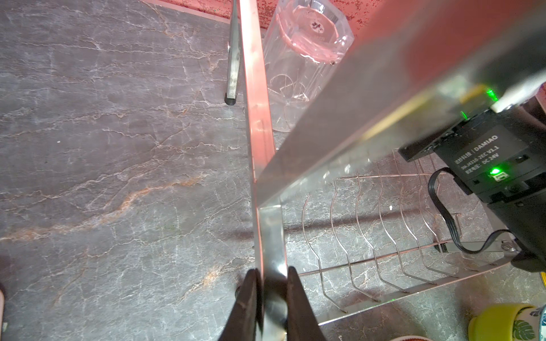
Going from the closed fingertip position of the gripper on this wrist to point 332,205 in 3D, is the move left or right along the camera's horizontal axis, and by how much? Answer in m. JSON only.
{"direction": "right", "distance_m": 0.088}

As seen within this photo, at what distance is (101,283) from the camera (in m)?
0.176

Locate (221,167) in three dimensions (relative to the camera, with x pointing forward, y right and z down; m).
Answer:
(0.241, -0.062, -0.002)

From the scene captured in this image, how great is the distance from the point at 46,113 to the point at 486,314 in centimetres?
57.7

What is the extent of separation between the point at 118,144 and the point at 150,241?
10.7 cm

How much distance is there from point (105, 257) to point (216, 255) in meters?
0.103

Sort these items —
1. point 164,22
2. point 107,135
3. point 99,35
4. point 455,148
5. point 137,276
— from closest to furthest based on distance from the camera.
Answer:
point 455,148, point 137,276, point 107,135, point 99,35, point 164,22

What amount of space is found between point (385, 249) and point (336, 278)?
9.0 cm

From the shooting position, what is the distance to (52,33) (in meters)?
0.229

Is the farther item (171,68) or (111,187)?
(171,68)

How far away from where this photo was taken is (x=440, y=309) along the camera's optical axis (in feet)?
0.893

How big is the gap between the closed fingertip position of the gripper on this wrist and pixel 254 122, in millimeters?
75

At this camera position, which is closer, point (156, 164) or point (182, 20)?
point (156, 164)

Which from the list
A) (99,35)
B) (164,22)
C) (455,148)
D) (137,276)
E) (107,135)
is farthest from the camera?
(164,22)

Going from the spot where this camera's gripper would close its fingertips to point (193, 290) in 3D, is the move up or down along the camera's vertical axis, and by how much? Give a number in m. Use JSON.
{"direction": "down", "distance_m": 0.064}

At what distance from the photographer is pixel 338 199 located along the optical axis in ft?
0.907

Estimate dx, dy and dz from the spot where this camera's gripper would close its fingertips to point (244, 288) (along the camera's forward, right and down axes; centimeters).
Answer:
(-1.5, -1.0, -0.5)

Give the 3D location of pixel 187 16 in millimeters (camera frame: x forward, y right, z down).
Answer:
(295, -128, -220)

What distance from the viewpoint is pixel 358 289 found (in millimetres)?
245

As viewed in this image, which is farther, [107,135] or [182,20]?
[182,20]

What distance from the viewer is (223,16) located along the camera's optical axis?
0.334 m

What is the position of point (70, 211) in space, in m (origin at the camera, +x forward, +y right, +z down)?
(0.184, -0.193, 0.038)

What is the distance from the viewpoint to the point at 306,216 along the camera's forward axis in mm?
254

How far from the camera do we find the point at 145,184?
0.690 ft

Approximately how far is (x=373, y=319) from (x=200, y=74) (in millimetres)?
380

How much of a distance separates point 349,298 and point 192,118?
291 mm

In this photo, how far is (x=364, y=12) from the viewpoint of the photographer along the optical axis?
339mm
